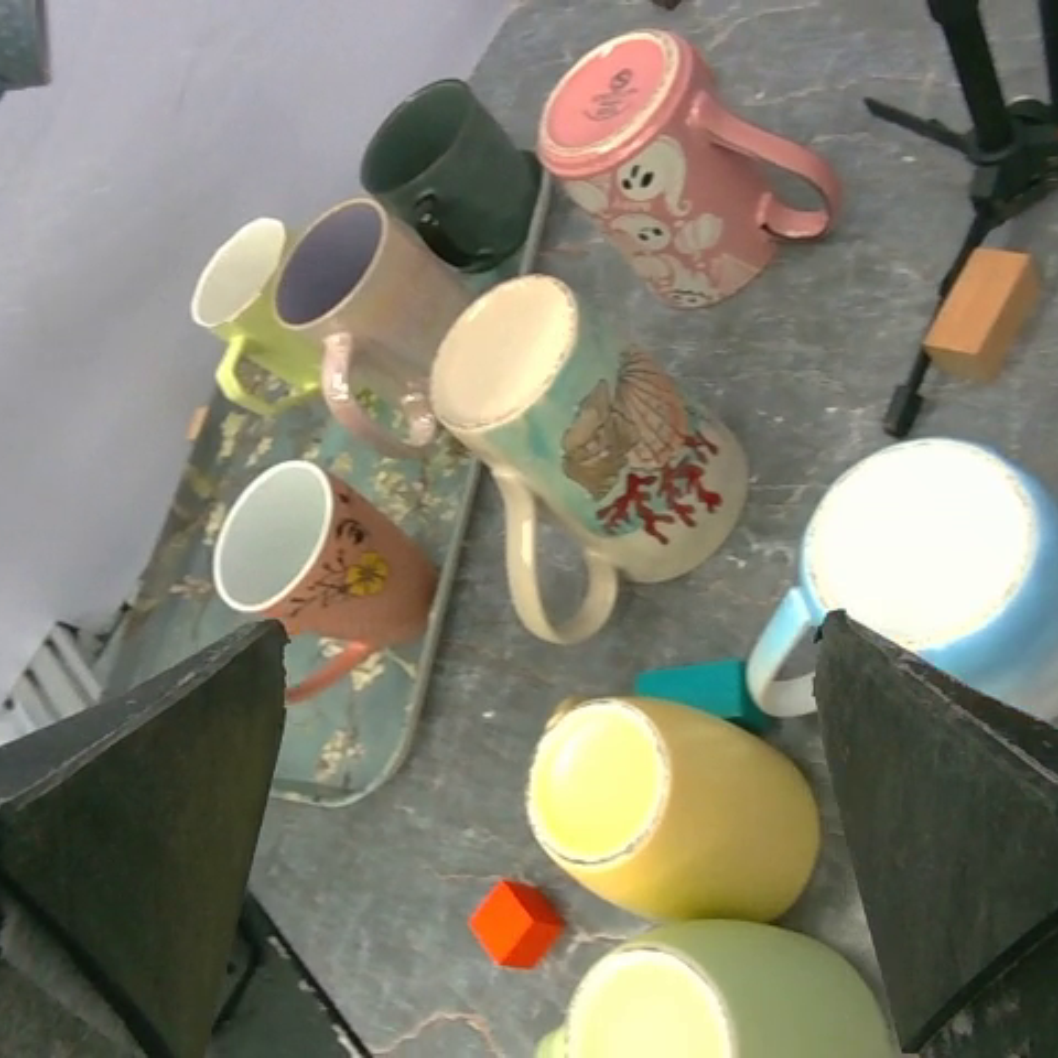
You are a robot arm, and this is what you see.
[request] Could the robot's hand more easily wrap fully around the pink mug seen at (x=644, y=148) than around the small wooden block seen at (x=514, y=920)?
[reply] no
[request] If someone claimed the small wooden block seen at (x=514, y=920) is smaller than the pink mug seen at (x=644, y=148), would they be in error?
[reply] no
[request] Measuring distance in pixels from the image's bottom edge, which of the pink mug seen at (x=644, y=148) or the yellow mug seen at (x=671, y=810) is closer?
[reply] the yellow mug
